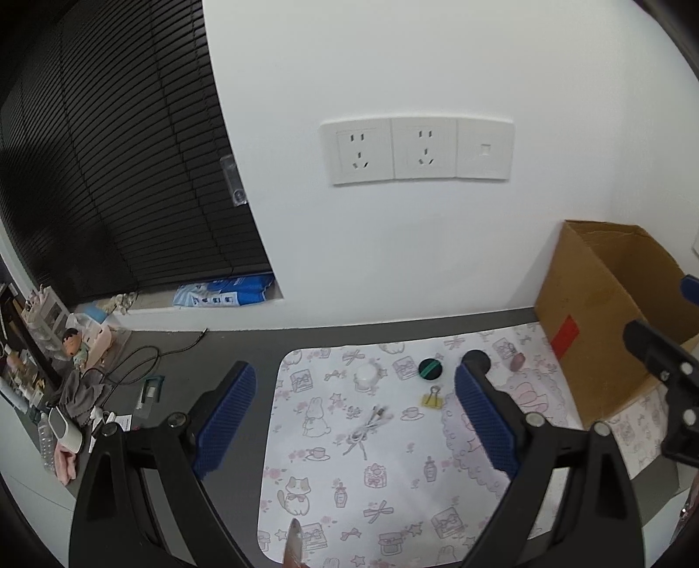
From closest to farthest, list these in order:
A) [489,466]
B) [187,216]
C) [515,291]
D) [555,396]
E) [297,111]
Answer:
[297,111] → [489,466] → [555,396] → [187,216] → [515,291]

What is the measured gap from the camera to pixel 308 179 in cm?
33.0

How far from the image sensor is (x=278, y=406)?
1.336 feet

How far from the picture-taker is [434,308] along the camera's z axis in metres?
0.494

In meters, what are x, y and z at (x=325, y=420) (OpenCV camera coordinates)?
(-0.049, 0.206, 0.383)

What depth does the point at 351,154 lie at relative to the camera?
0.304m

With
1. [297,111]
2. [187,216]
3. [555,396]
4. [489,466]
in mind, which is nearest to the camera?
[297,111]

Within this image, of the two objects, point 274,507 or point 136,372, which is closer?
point 274,507

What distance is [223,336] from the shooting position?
53.9cm

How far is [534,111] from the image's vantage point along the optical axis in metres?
0.240

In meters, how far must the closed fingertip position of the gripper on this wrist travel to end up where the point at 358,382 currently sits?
0.313

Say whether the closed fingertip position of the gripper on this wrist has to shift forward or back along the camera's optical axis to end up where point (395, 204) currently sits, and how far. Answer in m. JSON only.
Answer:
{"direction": "forward", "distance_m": 0.224}

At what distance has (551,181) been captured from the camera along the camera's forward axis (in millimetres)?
307

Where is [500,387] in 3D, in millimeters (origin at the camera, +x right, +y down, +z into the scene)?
(238, 164, 379)

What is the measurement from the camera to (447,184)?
12.98 inches

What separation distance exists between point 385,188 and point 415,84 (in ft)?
0.479

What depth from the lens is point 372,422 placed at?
1.221ft

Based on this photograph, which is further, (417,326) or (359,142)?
(417,326)

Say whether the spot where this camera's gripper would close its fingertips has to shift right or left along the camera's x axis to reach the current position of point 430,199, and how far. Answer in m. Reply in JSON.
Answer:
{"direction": "right", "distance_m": 0.103}

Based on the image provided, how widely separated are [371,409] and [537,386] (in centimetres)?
28.7

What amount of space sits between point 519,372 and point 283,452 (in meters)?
0.412

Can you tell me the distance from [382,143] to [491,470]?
46.6 centimetres

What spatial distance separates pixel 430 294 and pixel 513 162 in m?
0.269

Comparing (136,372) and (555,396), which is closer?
(555,396)

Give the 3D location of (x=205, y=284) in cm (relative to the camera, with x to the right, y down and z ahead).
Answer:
(-31.6, -0.9, 49.9)

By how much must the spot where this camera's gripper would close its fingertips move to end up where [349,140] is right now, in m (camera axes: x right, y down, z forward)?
(-0.008, -0.215, 0.160)

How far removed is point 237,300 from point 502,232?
47.5 centimetres
